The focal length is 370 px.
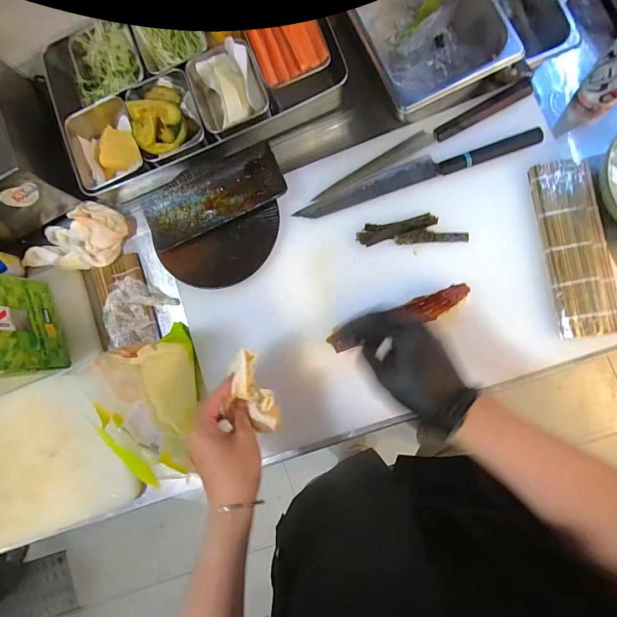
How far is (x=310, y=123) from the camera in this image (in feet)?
2.024

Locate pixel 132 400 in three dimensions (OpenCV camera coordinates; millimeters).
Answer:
(-217, 114, 461)

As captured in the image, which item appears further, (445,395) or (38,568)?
(38,568)

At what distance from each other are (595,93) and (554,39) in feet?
0.316

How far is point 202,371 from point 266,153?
0.338 metres

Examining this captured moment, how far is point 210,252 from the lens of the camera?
56.6 centimetres

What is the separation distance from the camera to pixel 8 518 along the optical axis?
59.1 centimetres

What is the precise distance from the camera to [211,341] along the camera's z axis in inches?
22.04

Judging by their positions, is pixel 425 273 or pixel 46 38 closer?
pixel 425 273

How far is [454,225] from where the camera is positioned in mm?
535

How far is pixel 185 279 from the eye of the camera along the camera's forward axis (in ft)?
1.844

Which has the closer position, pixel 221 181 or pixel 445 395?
pixel 445 395

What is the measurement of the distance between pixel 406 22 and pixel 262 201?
35.5cm

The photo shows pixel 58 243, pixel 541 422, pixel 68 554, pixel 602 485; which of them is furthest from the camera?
pixel 68 554

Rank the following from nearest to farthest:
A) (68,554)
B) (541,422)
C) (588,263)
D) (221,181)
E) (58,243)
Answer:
(588,263) < (221,181) < (58,243) < (541,422) < (68,554)

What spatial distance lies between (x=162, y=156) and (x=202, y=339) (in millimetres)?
287

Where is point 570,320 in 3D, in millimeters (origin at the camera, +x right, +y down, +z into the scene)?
(343, 16, 488)

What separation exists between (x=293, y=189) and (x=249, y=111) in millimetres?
146

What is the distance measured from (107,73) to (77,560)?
67.76 inches

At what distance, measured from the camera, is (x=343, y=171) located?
57.6cm

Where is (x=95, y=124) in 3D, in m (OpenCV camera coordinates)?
(-0.363, -0.313, 0.636)

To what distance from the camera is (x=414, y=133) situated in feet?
1.827

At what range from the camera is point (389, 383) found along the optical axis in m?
0.364
